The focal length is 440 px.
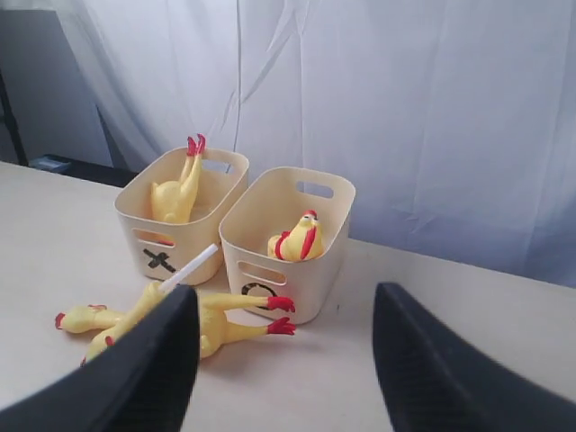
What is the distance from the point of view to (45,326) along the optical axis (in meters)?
0.710

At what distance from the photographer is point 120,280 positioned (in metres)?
0.795

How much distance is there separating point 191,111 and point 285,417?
27.86 inches

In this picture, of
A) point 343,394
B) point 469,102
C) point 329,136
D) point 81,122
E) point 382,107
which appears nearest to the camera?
point 343,394

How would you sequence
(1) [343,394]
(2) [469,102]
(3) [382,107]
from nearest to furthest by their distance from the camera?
(1) [343,394]
(2) [469,102]
(3) [382,107]

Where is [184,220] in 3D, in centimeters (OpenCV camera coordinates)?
(-19.0, 4.3, 82.0)

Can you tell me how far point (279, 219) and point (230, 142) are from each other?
0.268 meters

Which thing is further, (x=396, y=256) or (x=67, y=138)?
(x=67, y=138)

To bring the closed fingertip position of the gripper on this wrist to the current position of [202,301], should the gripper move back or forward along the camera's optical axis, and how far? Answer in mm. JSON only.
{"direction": "forward", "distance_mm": 514}

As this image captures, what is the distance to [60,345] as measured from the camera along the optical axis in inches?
26.72

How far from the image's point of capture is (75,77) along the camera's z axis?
1291 mm

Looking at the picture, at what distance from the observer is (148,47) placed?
39.41 inches

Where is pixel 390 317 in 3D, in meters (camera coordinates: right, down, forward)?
(0.024, 0.028, 0.102)

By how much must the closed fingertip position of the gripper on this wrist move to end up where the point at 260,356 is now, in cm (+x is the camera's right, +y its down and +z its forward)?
(-3.8, 20.7, 54.4)

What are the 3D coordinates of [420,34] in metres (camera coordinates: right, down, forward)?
(0.226, -0.272, 0.751)

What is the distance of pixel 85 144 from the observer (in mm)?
1451

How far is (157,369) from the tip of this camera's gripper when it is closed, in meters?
0.043

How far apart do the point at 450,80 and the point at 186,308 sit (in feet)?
2.535

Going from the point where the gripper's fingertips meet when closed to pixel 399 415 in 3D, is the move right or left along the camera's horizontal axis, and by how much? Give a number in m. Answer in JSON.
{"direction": "right", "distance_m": 0.026}

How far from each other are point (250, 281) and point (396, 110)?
1.393ft

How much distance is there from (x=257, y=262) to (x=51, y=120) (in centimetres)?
113.0

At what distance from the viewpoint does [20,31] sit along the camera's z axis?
4.147 ft

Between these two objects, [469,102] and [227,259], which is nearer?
[227,259]

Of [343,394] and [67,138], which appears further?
[67,138]

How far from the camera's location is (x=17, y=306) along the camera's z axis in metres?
0.744

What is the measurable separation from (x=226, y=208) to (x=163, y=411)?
670 millimetres

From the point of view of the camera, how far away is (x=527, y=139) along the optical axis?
78.2 centimetres
